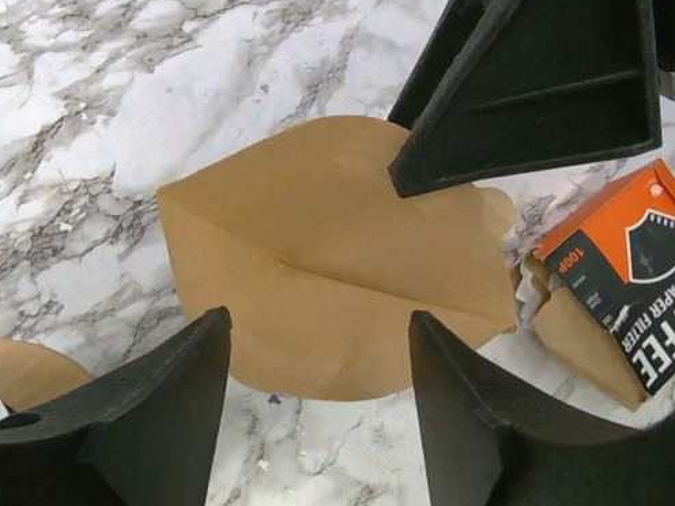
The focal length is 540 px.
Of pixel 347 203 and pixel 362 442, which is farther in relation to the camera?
pixel 362 442

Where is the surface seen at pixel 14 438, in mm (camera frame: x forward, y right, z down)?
(63, -38, 22)

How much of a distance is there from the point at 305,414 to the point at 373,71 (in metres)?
0.287

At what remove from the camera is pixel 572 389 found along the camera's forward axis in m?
0.436

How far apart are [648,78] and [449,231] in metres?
0.077

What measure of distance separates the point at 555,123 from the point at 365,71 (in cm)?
31.5

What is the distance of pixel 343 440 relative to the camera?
396mm

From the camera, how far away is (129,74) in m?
0.417

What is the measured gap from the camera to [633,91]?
0.152m

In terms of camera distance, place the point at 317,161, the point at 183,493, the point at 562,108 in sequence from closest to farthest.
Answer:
the point at 183,493
the point at 562,108
the point at 317,161

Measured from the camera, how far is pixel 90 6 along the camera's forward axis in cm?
42.1

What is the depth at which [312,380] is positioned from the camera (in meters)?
0.192

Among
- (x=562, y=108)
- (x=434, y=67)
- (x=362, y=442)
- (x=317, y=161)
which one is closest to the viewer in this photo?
(x=562, y=108)

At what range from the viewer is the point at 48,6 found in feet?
1.362

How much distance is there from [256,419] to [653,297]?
0.314m

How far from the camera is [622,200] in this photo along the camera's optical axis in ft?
1.355

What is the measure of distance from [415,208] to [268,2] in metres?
0.336

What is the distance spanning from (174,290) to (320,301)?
232 mm

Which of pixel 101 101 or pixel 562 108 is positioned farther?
pixel 101 101

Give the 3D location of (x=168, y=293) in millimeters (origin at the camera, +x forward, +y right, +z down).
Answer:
(392, -124, 29)

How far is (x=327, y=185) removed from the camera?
7.36 inches

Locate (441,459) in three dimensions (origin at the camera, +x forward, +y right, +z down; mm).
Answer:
(99, 20, 39)

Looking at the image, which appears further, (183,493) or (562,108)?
(562,108)
